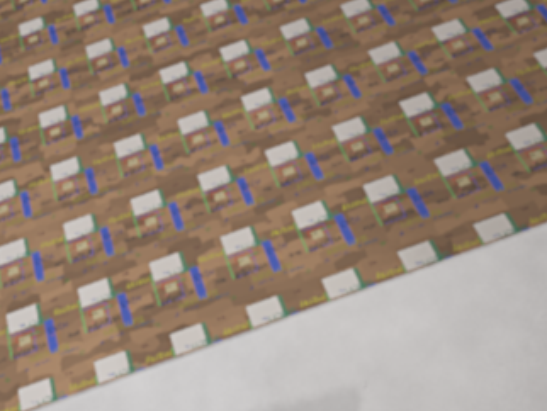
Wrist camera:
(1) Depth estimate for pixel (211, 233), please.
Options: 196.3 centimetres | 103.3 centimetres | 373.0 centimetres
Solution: 103.3 centimetres
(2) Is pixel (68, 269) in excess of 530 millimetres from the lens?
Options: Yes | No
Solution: Yes
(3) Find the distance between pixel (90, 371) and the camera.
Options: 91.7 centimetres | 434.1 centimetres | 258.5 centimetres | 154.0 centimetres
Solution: 91.7 centimetres
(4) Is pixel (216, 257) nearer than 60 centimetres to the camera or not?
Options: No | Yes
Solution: No
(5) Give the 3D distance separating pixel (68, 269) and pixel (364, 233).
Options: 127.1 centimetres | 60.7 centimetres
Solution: 60.7 centimetres
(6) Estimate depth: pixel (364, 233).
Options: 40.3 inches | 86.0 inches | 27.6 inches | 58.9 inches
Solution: 40.3 inches
